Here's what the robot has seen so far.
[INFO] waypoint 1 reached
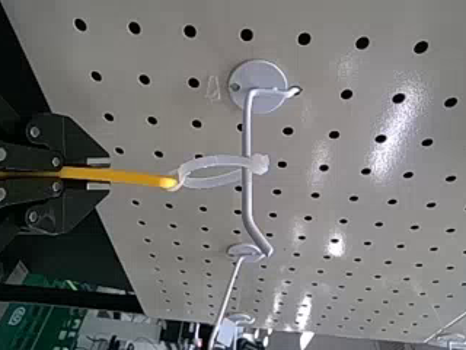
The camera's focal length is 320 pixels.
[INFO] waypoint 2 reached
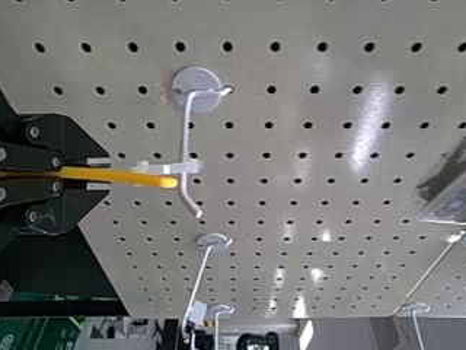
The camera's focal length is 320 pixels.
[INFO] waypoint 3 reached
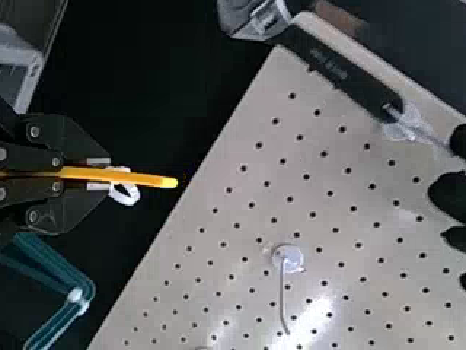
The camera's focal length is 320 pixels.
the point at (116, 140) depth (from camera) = 376 mm
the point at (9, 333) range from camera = 512 mm
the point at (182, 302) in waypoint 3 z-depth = 382 mm
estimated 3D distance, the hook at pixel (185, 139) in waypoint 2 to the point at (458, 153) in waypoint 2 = 136 mm
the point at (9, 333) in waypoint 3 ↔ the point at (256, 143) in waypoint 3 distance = 521 mm
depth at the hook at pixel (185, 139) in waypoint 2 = 180 mm
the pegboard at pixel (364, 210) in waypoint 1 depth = 249 mm
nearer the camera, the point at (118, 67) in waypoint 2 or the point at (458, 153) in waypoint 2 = the point at (458, 153) in waypoint 2
